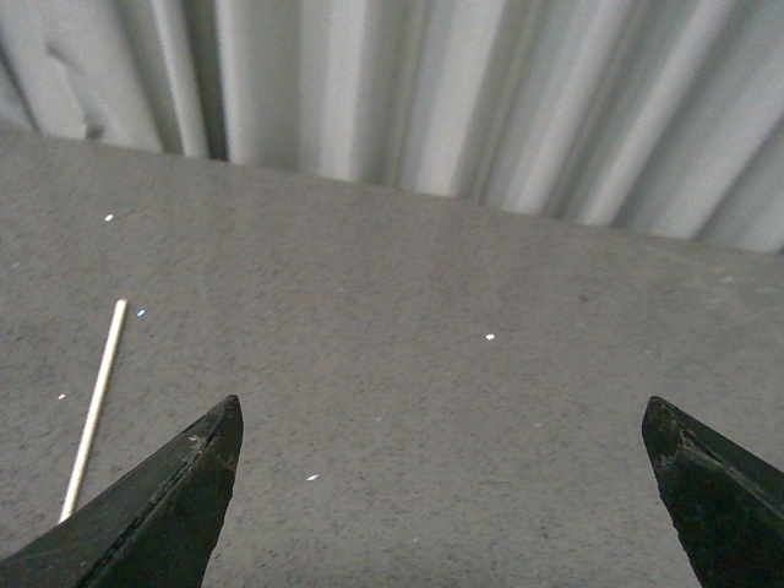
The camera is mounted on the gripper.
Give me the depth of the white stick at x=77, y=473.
Approx. 12.5 inches.
